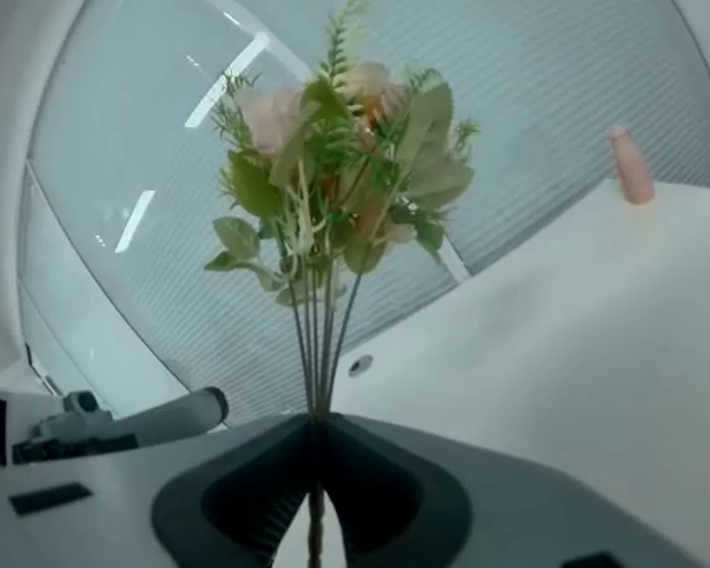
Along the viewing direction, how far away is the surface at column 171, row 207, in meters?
0.597 meters
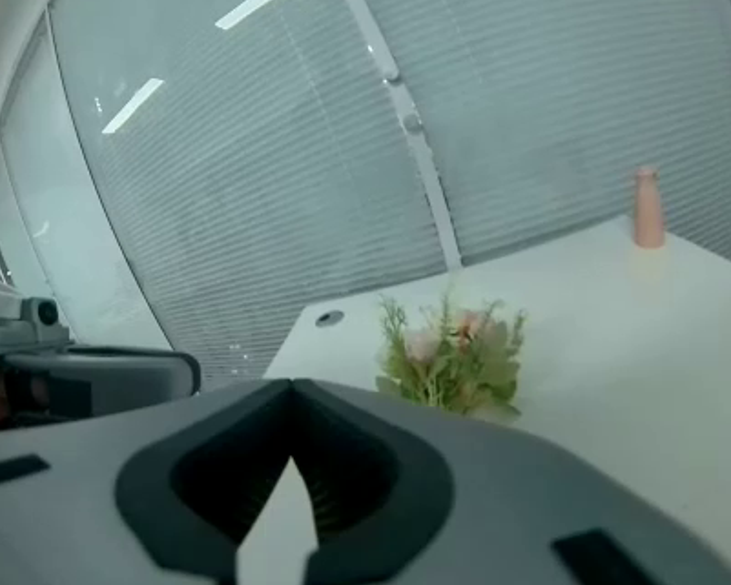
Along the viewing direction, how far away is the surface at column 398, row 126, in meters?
0.542 meters
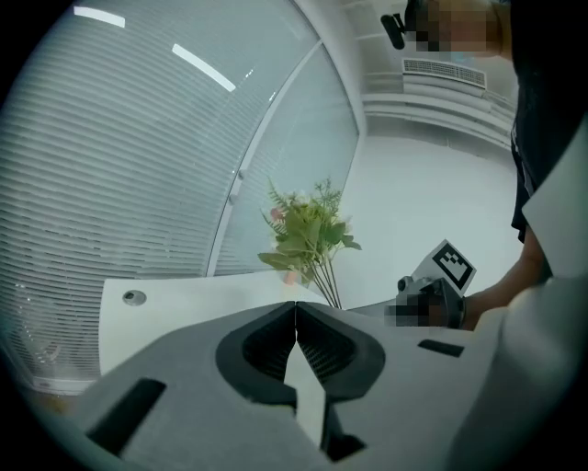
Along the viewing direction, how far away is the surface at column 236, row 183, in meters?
0.496 meters
